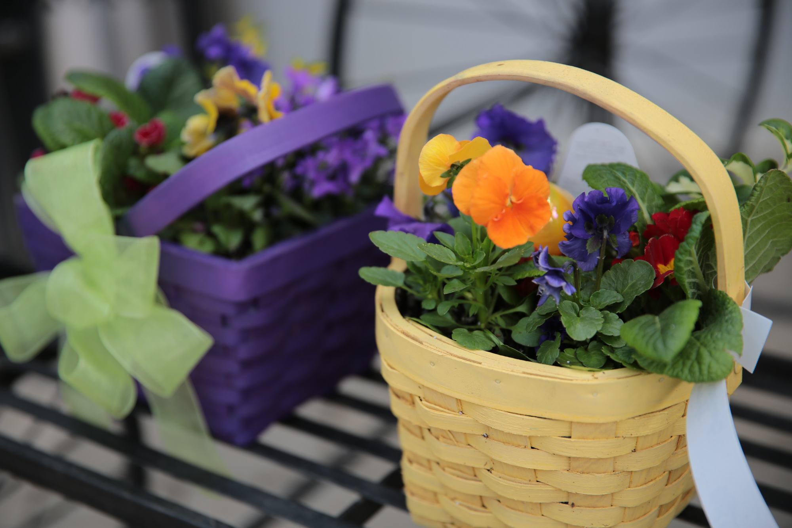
Under 30 in from the camera, the purple painted basket near (x=269, y=288)? Return a boolean.
=> true
Of the two, the yellow wicker basket near (x=544, y=409) and the white plastic plant tag near (x=592, y=153), which one is farther back?
=> Probably the white plastic plant tag.
Range to the yellow basket handle near (x=619, y=108)?
=> About 16.2 in.
Tell me how much more distant point (x=789, y=371) is than point (x=185, y=261).
=> 3.4 in, approximately.
Give me the depth of the purple basket handle near (x=255, y=154).
=> Roughly 20.0 in from the viewpoint.
Where along the depth axis is point (x=581, y=210), counting from the camera?
=> Estimated at 16.3 in.
How far is the yellow wicker basket near (x=544, y=409) away from point (x=789, y=371)?
=> Just about 11.6 in.
